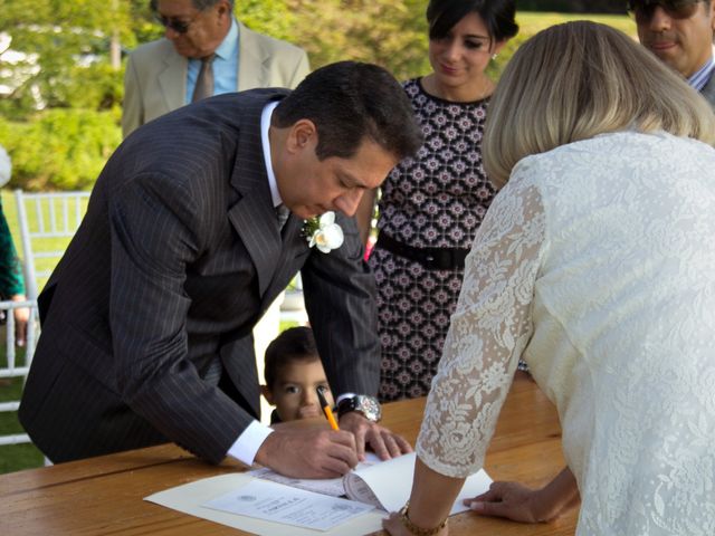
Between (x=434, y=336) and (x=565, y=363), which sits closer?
(x=565, y=363)

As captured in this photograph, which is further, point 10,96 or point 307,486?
point 10,96

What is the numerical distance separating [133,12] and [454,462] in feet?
44.0

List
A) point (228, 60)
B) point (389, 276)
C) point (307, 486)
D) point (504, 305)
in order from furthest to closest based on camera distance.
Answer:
point (228, 60) > point (389, 276) > point (307, 486) > point (504, 305)

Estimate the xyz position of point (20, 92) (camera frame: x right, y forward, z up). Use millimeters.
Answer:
(-4526, 15297, 2364)

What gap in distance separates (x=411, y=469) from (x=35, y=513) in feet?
2.58

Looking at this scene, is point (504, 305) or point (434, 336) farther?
point (434, 336)

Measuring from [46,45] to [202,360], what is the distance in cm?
1249

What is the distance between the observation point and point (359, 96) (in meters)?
2.54

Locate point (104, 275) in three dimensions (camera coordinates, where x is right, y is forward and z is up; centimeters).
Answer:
(-59, 264, -2)

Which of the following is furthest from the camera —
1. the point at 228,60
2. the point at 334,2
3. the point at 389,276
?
the point at 334,2

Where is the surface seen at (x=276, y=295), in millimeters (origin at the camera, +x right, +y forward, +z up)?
(-204, 2871, -69)

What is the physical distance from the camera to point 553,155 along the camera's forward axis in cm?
175

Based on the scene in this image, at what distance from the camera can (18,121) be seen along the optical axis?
50.9 ft

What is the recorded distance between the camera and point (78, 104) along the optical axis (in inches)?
605

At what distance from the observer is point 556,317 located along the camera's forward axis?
1.73 metres

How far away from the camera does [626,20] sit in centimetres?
1928

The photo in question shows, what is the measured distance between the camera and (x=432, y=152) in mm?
4008

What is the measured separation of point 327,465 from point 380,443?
204 mm

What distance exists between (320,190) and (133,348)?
0.56 m

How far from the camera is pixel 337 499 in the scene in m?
2.38

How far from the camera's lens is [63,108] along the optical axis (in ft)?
51.1

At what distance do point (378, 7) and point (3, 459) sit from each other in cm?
945
